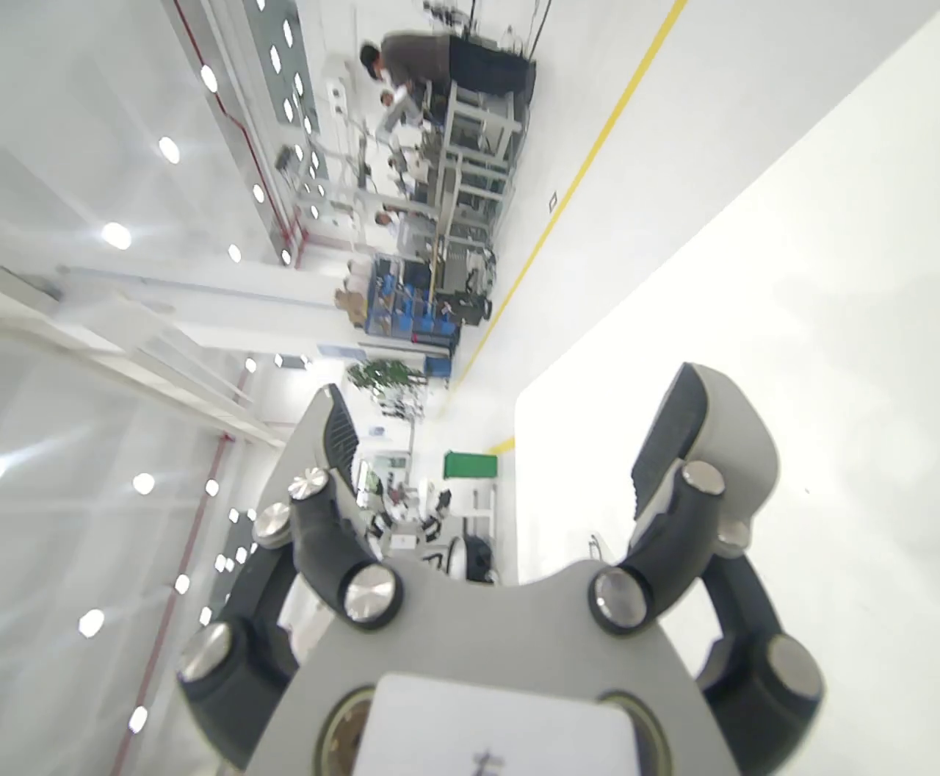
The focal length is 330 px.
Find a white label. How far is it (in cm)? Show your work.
Location: (426, 726)
Opposite edges: (367, 724), (631, 724)
Apparent span = 631 - 367 = 264 px
Real span ≈ 3.5 cm
Depth = focal length * real span / apparent span = 330 * 3.5 / 264 = 4.4 cm
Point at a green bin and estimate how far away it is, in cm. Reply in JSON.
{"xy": [458, 464], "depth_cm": 286.7}
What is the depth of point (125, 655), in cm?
455.0
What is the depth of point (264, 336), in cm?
505.2
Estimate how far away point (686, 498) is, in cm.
7.1
